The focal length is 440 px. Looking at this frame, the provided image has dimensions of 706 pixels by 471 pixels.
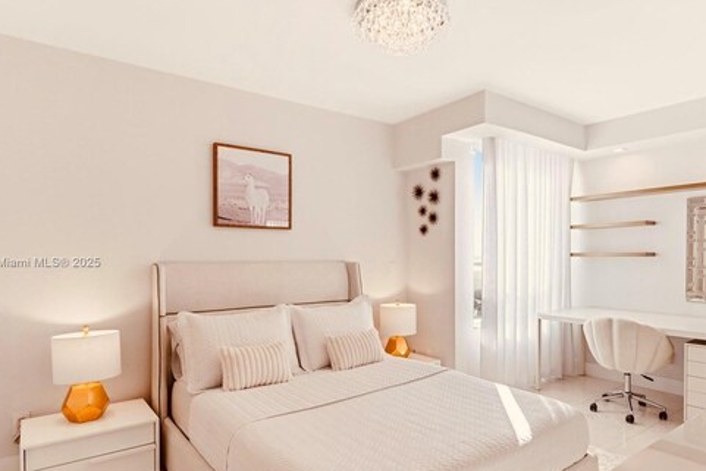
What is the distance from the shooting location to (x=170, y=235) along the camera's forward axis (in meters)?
3.18

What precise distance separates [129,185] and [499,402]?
2.68 metres

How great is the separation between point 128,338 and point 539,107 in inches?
145

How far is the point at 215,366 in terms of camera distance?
2556 mm

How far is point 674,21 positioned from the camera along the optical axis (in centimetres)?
237

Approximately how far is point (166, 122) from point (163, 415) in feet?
6.42

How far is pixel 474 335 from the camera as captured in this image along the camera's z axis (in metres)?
4.03

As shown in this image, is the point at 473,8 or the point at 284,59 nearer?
the point at 473,8

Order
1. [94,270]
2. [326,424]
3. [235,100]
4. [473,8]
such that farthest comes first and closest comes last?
[235,100] > [94,270] > [473,8] > [326,424]

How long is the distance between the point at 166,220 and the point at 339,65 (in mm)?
1605

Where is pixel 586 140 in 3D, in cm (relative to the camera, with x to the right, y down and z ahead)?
(232, -94, 427)

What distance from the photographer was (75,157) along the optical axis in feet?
9.47

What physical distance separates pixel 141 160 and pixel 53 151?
0.48 metres

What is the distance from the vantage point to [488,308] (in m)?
3.86

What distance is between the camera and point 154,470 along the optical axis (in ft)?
8.40

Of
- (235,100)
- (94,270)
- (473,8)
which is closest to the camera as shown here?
(473,8)

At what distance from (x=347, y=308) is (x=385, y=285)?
3.28 feet

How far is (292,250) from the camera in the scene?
3.68 metres

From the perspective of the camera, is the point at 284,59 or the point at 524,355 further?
the point at 524,355

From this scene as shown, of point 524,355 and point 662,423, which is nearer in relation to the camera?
point 662,423

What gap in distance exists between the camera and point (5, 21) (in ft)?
8.58

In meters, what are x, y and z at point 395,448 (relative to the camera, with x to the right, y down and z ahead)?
(0.17, 0.83, 1.66)

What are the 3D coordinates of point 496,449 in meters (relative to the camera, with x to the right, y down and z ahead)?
(0.58, 0.86, 1.67)
